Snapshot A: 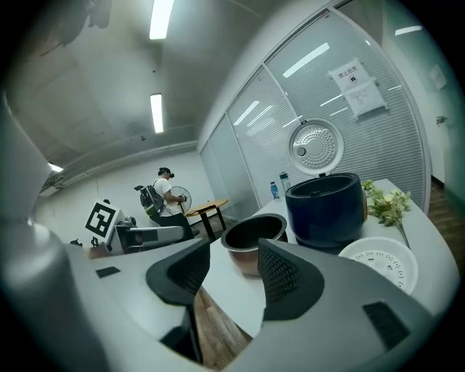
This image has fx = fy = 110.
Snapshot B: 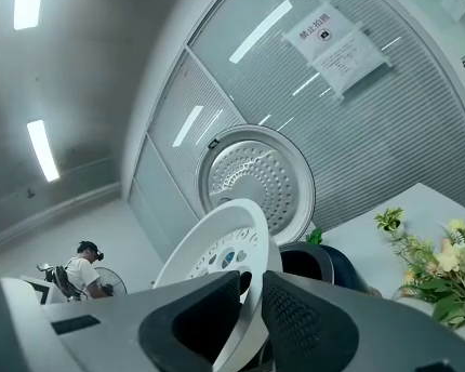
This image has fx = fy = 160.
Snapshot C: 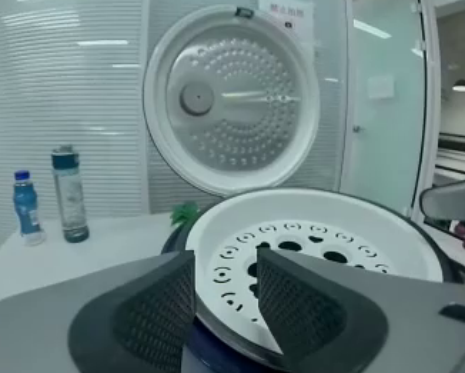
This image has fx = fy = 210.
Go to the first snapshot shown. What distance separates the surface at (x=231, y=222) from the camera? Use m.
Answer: 3.098 m
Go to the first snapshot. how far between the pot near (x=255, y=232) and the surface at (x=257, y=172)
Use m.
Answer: 1.412 m
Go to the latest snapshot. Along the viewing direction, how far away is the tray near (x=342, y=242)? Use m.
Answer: 0.223 m
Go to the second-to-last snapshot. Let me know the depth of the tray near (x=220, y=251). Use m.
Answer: 0.196 m
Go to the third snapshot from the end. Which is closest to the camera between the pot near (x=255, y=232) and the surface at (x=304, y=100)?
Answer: the pot near (x=255, y=232)
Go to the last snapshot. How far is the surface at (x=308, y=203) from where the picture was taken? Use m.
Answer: 0.245 m
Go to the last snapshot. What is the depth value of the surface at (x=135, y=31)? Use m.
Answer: 0.730 m
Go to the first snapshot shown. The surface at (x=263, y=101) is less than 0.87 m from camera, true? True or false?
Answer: false
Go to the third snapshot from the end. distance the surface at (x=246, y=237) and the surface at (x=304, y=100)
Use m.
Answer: 1.341 m
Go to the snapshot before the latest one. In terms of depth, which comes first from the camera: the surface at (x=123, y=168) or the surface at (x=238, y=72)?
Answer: the surface at (x=238, y=72)
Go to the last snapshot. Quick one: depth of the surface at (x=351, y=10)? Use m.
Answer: 0.909 m
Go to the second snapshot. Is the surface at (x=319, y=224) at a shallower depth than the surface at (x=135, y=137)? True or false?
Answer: true
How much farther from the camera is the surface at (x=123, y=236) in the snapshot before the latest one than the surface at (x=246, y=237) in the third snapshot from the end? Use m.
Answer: 2.590 m
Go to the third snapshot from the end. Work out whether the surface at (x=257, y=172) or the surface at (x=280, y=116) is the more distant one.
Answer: the surface at (x=257, y=172)
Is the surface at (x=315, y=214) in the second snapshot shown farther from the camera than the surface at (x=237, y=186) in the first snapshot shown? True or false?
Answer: false
